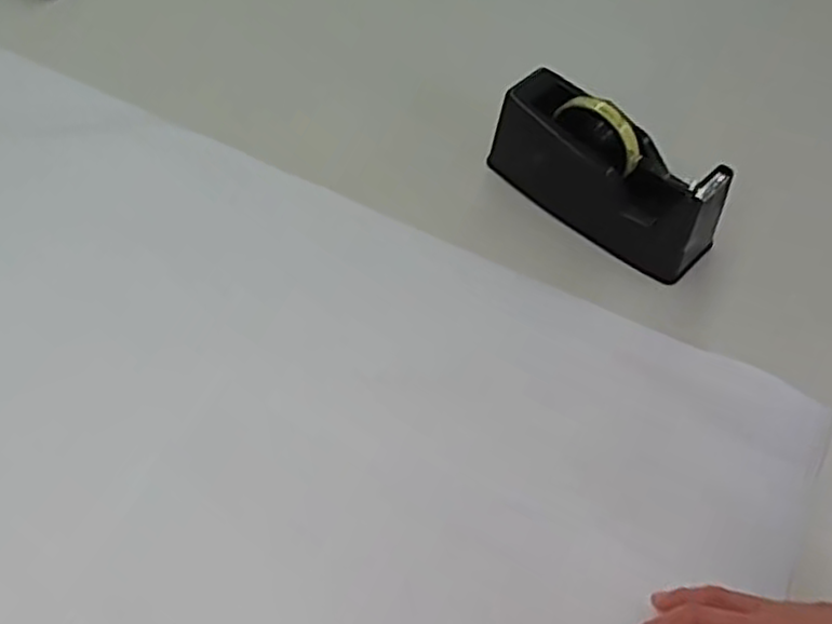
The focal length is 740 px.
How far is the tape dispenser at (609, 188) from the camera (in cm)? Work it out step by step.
Opposite edges: (499, 117), (714, 236)
Real size ≈ 21.3 cm
Size in pixels = sqrt((714 - 499)^2 + (236 - 117)^2) = 246 px
Distance = focal length * real size / size in pixels = 740 * 21.3 / 246 = 64.1 cm
